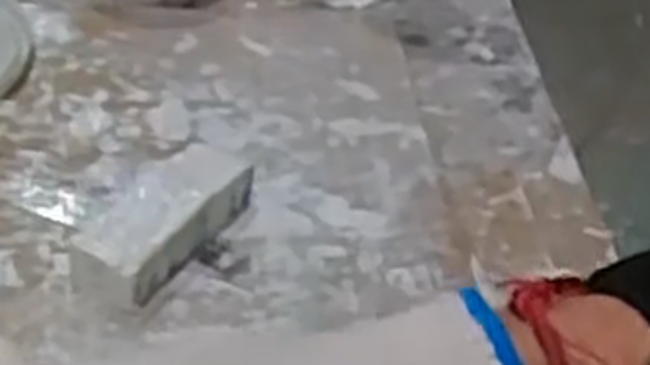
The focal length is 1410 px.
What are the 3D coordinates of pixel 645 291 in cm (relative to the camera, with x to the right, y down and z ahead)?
(6.5, 2.2, 29.2)

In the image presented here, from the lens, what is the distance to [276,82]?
56.0cm

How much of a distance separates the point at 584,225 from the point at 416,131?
75 mm

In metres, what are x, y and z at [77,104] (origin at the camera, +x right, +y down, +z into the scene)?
(-0.095, -0.030, 0.536)

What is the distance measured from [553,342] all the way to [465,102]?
12.11 inches

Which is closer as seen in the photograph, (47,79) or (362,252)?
(362,252)

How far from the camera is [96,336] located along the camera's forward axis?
16.91 inches

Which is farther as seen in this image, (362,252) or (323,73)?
(323,73)

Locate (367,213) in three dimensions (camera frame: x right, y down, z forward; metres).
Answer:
(0.015, 0.011, 0.493)

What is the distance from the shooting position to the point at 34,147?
0.51 m

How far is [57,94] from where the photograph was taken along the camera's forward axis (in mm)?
542

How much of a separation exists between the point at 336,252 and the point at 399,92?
11.3 cm

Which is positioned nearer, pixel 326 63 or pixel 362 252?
pixel 362 252

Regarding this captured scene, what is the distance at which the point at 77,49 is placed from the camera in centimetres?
57.2

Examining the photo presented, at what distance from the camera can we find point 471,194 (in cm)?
51.2

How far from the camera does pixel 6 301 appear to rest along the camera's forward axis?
1.443ft

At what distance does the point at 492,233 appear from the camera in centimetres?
49.6

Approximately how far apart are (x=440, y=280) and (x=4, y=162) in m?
0.16

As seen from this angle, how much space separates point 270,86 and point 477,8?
0.13 metres

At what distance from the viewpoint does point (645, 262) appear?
29.9 centimetres

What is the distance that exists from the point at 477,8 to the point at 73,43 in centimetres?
18.7
